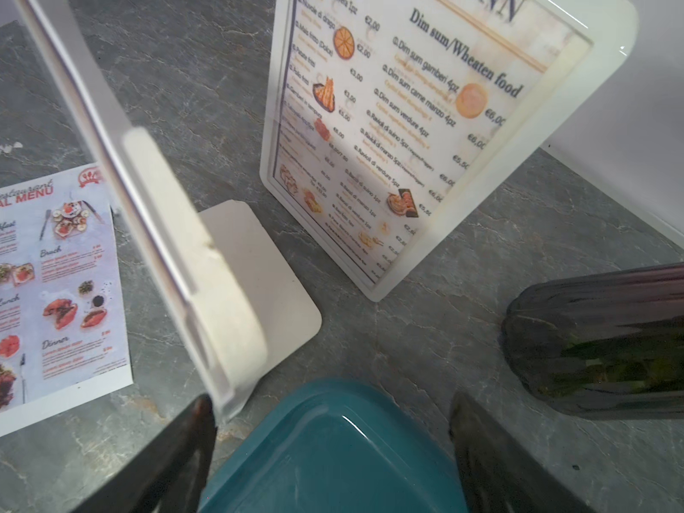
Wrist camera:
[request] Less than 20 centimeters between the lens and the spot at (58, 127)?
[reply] no
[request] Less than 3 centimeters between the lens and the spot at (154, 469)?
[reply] no
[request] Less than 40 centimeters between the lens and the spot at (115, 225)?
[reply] yes
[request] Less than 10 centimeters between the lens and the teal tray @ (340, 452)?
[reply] no
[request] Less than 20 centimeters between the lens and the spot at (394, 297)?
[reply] no
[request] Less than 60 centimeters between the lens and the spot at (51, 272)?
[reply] yes
